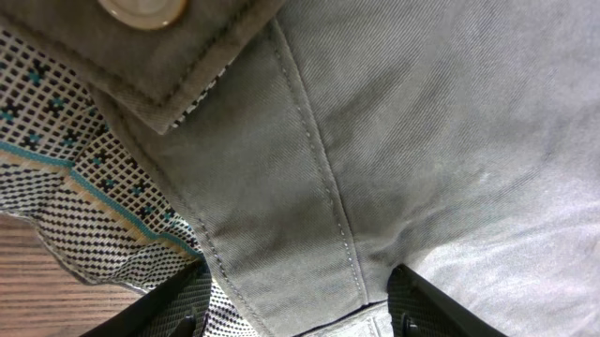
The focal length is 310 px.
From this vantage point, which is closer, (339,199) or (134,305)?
(134,305)

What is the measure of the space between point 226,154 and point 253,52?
0.025 m

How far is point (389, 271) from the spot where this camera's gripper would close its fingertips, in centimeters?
3.1

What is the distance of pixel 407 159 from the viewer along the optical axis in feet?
0.275

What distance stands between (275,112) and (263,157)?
1.2 centimetres

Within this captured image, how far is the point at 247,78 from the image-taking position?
0.068m

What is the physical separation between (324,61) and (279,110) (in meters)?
0.015

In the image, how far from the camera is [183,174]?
75 millimetres

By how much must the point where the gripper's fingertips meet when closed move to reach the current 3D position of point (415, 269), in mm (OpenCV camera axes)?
(41, 1, 11)

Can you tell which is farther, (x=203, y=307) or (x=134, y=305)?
(x=203, y=307)

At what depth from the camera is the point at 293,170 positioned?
8.0 centimetres

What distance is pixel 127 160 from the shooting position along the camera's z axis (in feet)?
0.233

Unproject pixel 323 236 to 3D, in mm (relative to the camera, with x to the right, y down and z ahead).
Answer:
(7, 19, 89)

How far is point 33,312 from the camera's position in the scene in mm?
90

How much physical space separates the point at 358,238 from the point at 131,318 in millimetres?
60

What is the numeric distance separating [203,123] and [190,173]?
0.045ft

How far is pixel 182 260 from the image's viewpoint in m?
0.088

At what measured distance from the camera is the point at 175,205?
0.255ft

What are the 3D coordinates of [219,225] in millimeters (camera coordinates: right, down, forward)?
(-22, 15, 82)

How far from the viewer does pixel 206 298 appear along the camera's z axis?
0.309 feet

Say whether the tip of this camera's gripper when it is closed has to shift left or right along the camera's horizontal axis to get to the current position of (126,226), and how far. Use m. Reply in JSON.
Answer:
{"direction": "left", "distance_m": 0.045}

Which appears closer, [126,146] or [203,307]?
[126,146]

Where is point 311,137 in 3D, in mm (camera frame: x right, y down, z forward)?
(3, -8, 76)

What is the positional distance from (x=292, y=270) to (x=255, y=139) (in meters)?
0.042
